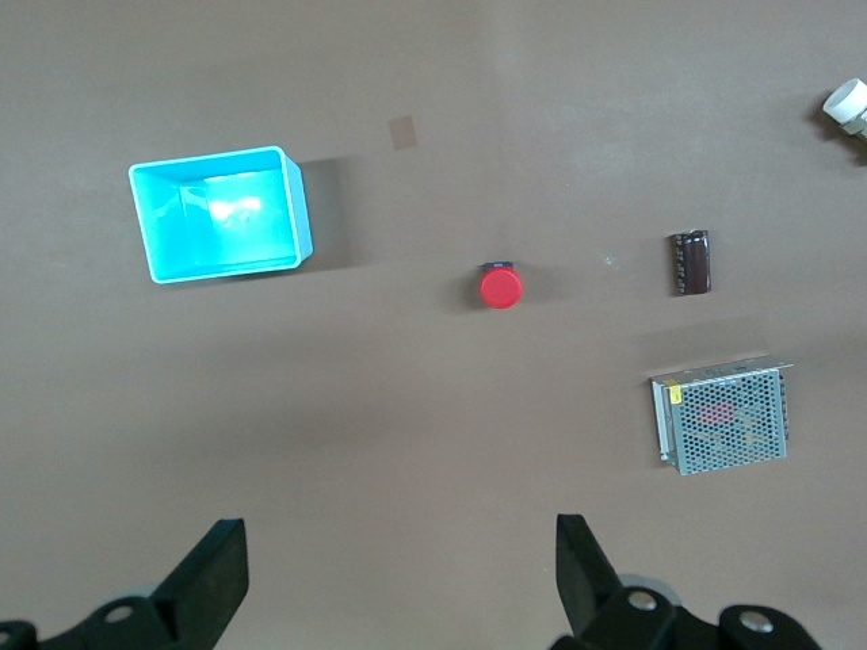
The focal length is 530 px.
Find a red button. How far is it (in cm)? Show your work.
Pixel: (501, 287)
Opposite edges: (480, 287), (522, 287)
Size in the image = 522 - 480 = 42 px
True size ~ 3.8 cm
Depth = focal length * true size / size in the image = 530 * 3.8 / 42 = 48.0 cm
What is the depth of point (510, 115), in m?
0.516
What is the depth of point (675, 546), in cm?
60.4
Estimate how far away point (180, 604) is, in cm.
11.4
